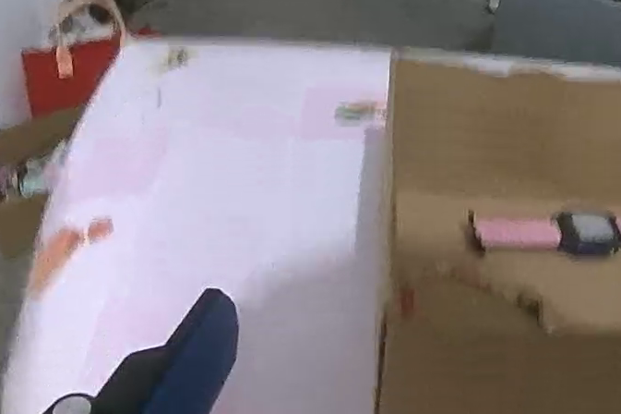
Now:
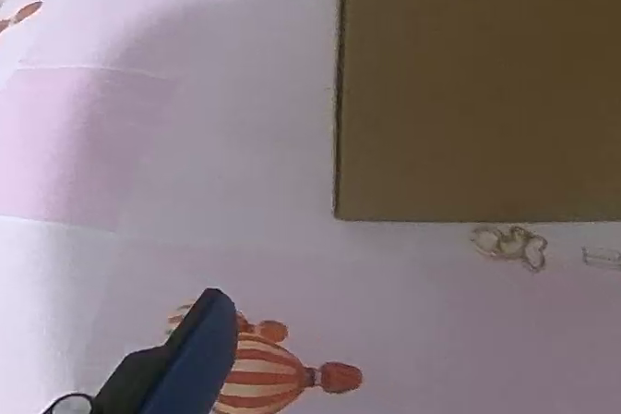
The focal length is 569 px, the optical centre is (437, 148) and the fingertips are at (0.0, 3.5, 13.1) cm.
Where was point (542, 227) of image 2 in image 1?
out of view
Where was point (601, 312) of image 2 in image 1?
out of view
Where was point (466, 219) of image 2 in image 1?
out of view
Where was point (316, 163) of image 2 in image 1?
[355, 411]
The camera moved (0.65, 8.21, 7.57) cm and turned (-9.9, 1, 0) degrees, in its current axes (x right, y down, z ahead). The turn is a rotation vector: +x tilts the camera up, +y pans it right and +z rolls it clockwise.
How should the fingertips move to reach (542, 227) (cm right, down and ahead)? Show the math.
In image 1: out of view, so can't triangulate
Estimated depth ≈ 21.2 cm
Right of the camera = (x − centre x) × depth ÷ focal length = (542 − 437) × 21.2 ÷ 569 = 3.9 cm
Down from the camera = (y − centre y) × depth ÷ focal length = (227 − 148) × 21.2 ÷ 569 = 2.9 cm
Offset = (right, down, depth) − fingertips = (3.9, 2.9, 21.2) − (0.0, 3.5, 13.1) = (3.9, -0.6, 8.1) cm
Is that point where the fingertips would close? no
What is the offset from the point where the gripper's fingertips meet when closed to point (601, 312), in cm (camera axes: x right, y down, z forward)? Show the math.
In image 1: out of view, so can't triangulate
Estimated depth ≈ 18.7 cm
Right of the camera ≈ 5.7 cm
Down from the camera ≈ 5.7 cm
Offset = (right, down, depth) − fingertips = (5.7, 5.7, 18.7) − (0.0, 3.5, 13.1) = (5.7, 2.2, 5.6) cm
Is that point where the fingertips would close? no
